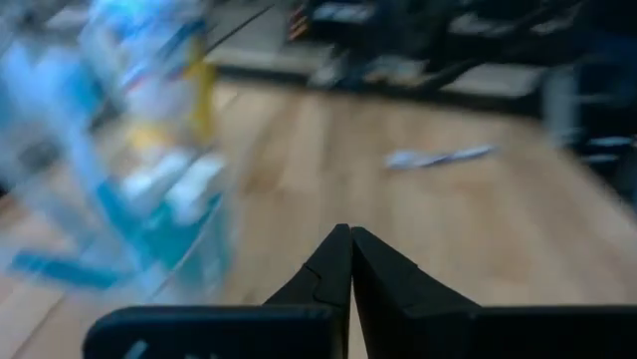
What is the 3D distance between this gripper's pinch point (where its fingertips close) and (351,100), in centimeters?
59.8

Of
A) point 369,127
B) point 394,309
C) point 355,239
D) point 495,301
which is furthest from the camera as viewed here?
point 369,127

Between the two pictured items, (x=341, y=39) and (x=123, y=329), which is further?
(x=341, y=39)

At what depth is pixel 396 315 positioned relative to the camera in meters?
0.060

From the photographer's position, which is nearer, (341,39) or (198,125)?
(198,125)

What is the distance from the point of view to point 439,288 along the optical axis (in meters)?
0.065

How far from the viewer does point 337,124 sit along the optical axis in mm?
583

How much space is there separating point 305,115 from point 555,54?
0.469m

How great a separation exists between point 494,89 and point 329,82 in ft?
1.079

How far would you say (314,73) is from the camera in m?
0.669

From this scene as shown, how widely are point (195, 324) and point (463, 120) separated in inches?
27.57

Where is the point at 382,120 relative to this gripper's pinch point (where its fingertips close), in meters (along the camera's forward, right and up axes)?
(0.503, 0.106, 0.137)

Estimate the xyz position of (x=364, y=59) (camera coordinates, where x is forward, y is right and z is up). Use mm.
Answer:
(636, 86, 243)

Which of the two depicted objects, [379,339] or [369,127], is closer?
[379,339]

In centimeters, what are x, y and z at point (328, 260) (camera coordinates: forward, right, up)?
(7.8, 0.2, -1.9)

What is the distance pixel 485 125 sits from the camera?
64.1cm

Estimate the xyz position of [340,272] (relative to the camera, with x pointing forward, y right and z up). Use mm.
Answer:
(72, 4, -20)

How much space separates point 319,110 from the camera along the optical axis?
0.625 meters

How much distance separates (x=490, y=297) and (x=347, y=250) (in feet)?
0.929

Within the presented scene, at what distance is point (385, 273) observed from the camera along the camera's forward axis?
7.1cm

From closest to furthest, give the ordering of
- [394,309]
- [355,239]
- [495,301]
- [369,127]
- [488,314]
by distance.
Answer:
[488,314]
[394,309]
[355,239]
[495,301]
[369,127]

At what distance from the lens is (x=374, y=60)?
0.636 meters

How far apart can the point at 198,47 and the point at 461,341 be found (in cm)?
39.9

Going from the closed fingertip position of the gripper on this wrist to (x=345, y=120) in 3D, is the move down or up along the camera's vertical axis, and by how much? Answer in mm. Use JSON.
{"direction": "up", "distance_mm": 135}

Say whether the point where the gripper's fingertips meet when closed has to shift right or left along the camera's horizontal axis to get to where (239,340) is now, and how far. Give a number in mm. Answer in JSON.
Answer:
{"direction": "left", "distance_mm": 19}

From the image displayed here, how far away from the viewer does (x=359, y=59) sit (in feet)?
2.091
